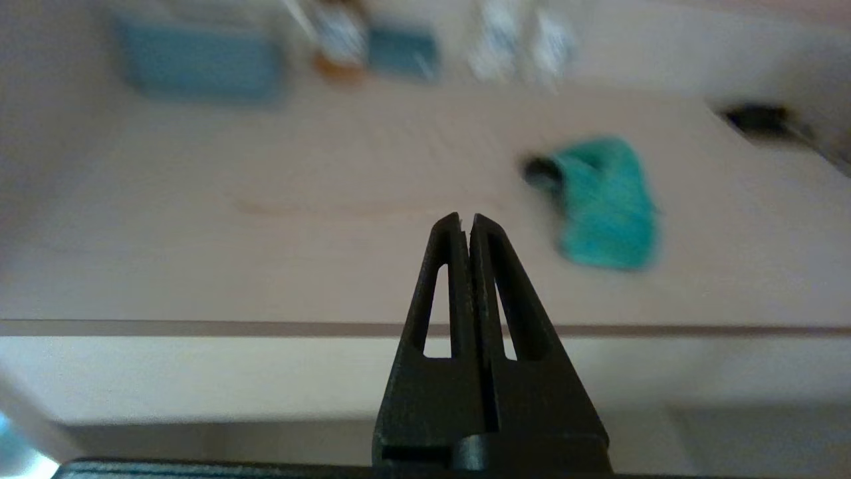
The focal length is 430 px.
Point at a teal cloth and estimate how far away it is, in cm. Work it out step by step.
Pixel: (609, 228)
Endpoints: (598, 138), (611, 267)
Size in the image = sqrt((611 - 598)^2 + (267 - 138)^2) = 130 px
Actual size ≈ 13.7 cm
Depth = focal length * actual size / size in the image = 430 * 13.7 / 130 = 45.3 cm
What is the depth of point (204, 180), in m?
0.417
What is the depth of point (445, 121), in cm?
57.2
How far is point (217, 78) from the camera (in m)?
0.488
